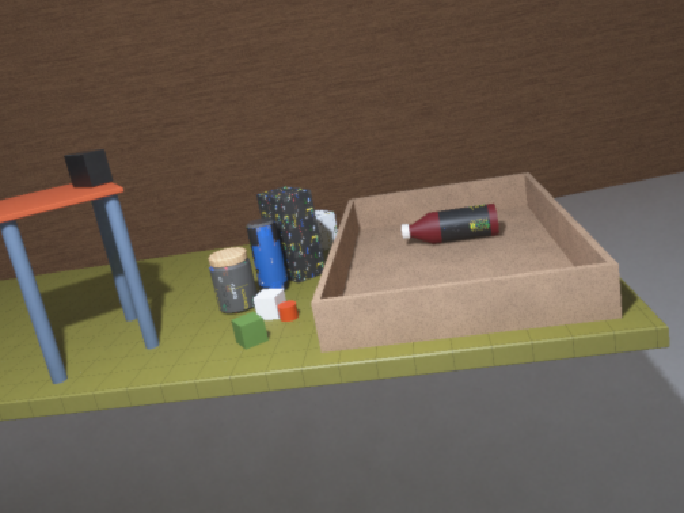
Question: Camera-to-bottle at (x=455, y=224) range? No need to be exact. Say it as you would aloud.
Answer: one thousand one hundred seventy-six millimetres

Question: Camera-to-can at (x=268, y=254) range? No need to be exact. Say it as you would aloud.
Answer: one thousand eighty-nine millimetres

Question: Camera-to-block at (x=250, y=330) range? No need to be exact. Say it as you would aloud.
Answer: nine hundred fourteen millimetres

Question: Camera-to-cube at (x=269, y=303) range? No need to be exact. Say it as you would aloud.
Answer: one thousand millimetres

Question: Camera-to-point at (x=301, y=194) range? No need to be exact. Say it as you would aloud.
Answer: one thousand one hundred twenty-four millimetres

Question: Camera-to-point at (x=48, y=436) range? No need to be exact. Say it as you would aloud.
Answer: two thousand two hundred forty-three millimetres

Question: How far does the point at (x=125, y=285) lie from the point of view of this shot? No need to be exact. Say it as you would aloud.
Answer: one thousand one hundred five millimetres

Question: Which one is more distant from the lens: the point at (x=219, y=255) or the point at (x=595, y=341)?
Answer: the point at (x=219, y=255)

